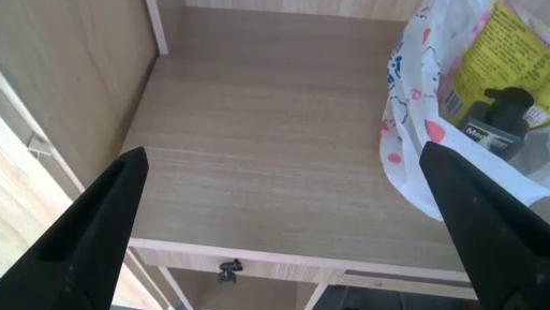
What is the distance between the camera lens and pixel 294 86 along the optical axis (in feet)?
1.791

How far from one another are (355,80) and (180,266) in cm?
38.0

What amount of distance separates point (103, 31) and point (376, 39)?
0.437 meters

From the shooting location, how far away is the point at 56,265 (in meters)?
0.074

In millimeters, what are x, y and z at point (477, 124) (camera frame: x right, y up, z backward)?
(216, 32, -401)

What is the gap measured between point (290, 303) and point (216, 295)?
0.625ft

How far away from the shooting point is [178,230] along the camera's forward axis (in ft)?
1.286

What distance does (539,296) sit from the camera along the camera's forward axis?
80mm

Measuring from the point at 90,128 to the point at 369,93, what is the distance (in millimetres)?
389

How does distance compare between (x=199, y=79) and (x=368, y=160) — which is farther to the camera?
(x=199, y=79)

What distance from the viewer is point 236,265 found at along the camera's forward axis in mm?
419

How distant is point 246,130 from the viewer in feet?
1.597

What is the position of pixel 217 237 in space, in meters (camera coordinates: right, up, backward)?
(-0.065, -0.092, -0.390)

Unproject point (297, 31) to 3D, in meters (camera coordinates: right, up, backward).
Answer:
(0.037, 0.211, -0.630)

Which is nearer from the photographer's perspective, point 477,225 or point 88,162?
point 477,225

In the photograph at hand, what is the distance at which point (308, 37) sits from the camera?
62.3 centimetres

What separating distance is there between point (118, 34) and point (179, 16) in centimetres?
18.5

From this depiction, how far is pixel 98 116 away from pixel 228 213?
0.200 meters

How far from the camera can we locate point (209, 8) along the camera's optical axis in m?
0.654

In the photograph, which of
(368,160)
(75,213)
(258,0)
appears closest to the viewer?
(75,213)

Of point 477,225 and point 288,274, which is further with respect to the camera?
point 288,274

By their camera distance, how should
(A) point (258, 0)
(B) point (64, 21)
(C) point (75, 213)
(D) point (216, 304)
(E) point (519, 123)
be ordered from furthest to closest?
(D) point (216, 304)
(A) point (258, 0)
(E) point (519, 123)
(B) point (64, 21)
(C) point (75, 213)

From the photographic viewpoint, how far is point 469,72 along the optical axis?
1.561 ft
